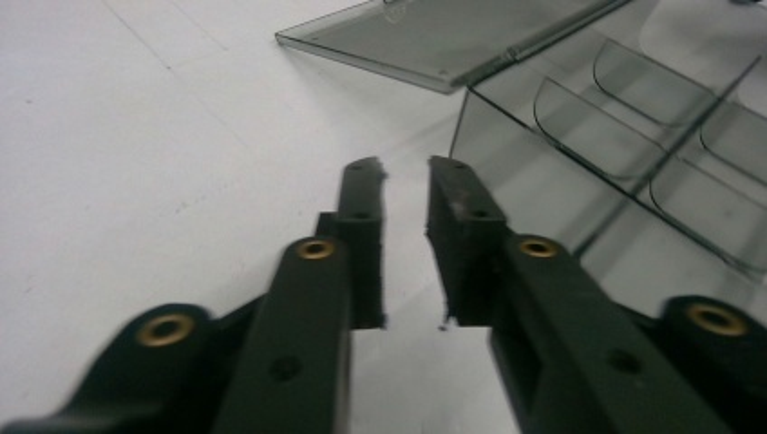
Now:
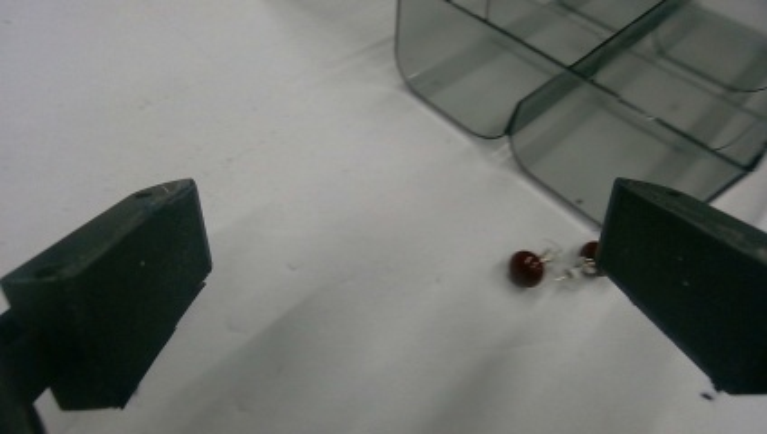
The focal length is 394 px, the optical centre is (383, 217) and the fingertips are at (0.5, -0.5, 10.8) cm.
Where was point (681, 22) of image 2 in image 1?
[721, 116]
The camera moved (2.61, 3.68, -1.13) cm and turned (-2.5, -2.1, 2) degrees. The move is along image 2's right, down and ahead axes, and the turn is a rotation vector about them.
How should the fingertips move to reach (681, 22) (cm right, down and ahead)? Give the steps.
Match in image 1: (721, 116)
Lens distortion: small
Without the rotation = (721, 116) rotated by (2.5, 2.1, -2) degrees = (747, 81)
Parallax in x = 747 − 681 = 66 px
Pixels from centre = 747 − 383 = 364 px
Depth = (focal length × move right − pixels from centre × move ahead) ÷ parallax = (394 × 2.61 − 364 × (-1.13)) ÷ 66 = (1028.34 − (-411.32)) ÷ 66 = 1439.66 ÷ 66 = 21.8 cm
Right of the camera ≈ 16.6 cm
Down from the camera ≈ -10.9 cm
From the fingertips = (right, down, depth) − fingertips = (16.6, -10.9, 21.8) − (0.5, -0.5, 10.8) = (16.1, -10.4, 11.0) cm
Is that point where the fingertips would close? no
